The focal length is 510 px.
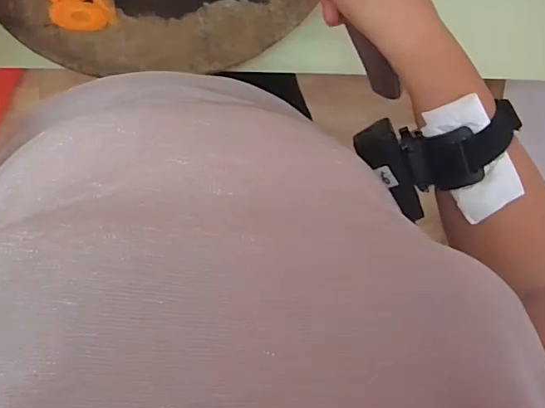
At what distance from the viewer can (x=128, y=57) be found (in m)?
0.375

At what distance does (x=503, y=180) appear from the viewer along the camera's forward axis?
29.4 centimetres

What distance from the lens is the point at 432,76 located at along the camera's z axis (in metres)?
0.289

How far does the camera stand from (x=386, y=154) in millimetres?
335

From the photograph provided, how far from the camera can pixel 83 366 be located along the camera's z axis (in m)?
0.143

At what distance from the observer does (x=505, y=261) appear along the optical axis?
0.291 metres

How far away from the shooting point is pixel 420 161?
33.2cm
